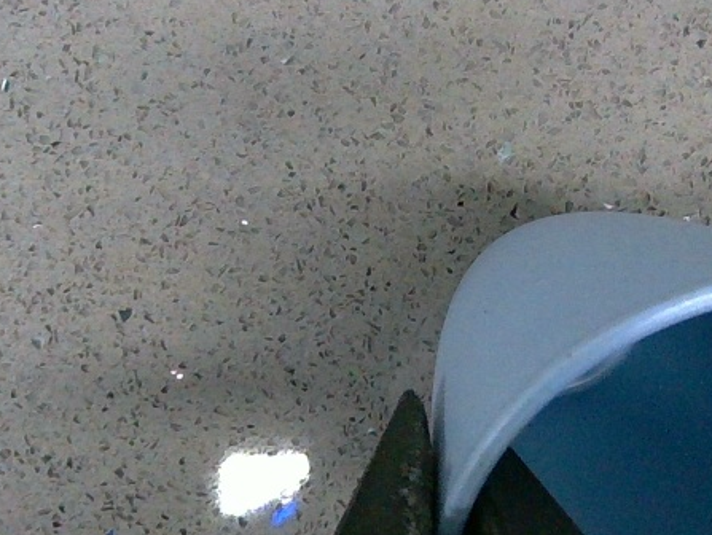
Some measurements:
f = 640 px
Q1. What's the z-distance of pixel (101, 328) from the camera, in centimetres? Just the number.
A1. 17.7

Q2. Can you tell how far pixel (362, 368) is from the camera, in centimetres? Just the number.
A2. 17.6

Q3. Would you say pixel (375, 483) lies more than 5 centimeters from where the camera is?
A3. Yes.

Q4. Between pixel (478, 27) and pixel (567, 518), which is nearer the lens?
A4. pixel (567, 518)

